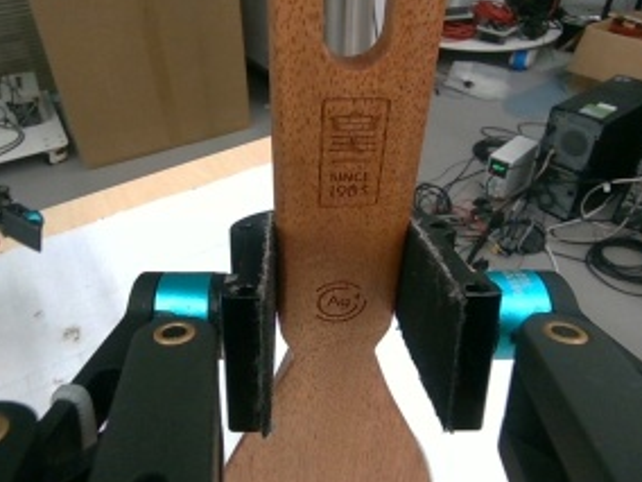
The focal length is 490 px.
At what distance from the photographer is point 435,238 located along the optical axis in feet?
0.29

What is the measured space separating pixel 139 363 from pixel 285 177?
39 mm

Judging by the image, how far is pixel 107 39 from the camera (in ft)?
5.68

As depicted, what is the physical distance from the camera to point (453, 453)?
38.4 centimetres

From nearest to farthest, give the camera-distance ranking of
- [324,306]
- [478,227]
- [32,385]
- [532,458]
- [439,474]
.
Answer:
[532,458], [324,306], [439,474], [32,385], [478,227]

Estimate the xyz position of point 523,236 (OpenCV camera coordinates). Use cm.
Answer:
(62.8, -1.5, 158.0)

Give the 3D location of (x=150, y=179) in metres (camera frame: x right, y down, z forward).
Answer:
(-0.253, -0.090, 0.710)

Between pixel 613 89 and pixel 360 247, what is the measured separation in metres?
1.85

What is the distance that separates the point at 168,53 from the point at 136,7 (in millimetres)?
197

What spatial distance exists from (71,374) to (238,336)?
437 mm

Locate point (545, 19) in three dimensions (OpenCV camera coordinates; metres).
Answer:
(1.244, -1.233, 2.791)

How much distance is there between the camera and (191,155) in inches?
80.29

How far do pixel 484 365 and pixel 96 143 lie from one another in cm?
210.3

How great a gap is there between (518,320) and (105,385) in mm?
62

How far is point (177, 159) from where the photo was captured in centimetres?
200.3

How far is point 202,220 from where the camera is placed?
0.62 metres

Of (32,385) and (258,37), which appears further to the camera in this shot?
(258,37)

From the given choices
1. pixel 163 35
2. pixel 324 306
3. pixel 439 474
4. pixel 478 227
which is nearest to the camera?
pixel 324 306

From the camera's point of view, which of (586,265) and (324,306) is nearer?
(324,306)

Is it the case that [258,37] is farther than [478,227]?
Yes

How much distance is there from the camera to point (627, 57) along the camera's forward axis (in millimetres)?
2196

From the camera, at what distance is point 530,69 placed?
2.71 metres

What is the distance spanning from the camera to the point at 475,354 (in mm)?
74
